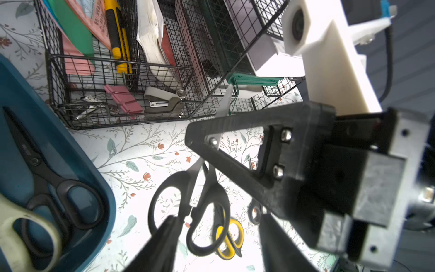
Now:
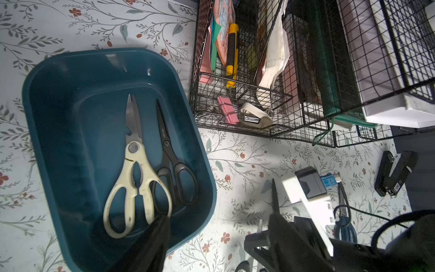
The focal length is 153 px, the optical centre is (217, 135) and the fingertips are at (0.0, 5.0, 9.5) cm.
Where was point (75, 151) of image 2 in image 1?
out of view
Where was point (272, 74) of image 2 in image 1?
[153, 45]
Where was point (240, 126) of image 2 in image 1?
[144, 114]
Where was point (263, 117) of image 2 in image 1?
[172, 98]
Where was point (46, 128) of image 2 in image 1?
out of view
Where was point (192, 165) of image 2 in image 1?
[88, 177]
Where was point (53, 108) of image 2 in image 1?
out of view
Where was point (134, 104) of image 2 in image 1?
out of view
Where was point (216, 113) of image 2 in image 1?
[106, 106]
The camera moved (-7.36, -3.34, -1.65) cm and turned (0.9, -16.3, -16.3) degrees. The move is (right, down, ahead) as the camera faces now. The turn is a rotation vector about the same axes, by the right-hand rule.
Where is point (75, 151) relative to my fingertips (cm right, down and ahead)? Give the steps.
Same point in image 1: out of view, so can't triangulate
Depth by eye ≈ 20.5 cm
Right of the camera ≈ -19.1 cm
Down from the camera ≈ 2.0 cm
Offset = (right, down, depth) − fingertips = (-19.1, 2.0, 20.5) − (0.0, 5.0, 9.5) = (-19.1, -3.0, 11.0) cm
Between the fingers? no
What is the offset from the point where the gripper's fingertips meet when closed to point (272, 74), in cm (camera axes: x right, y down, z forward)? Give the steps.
Same point in image 1: (153, 45)
Lens distortion: small
With the camera's turn undone = (153, 45) rotated by (-0.9, 16.3, 16.3) degrees = (225, 45)
Disparity in x = 225 − 272 = -47 px
Pixels from centre = 225 − 217 = 8 px
Depth = (focal length × move right − pixels from centre × move ahead) / disparity = (153 × (-7.36) − 8 × (-1.65)) / (-47) = (-1126.08 − (-13.2)) / (-47) = -1112.88 / (-47) = 23.7 cm
Right of the camera ≈ 8.6 cm
Down from the camera ≈ -8.9 cm
Offset = (right, down, depth) − fingertips = (8.6, -8.9, 23.7) − (0.0, 5.0, 9.5) = (8.6, -13.9, 14.2) cm
Between the fingers? no
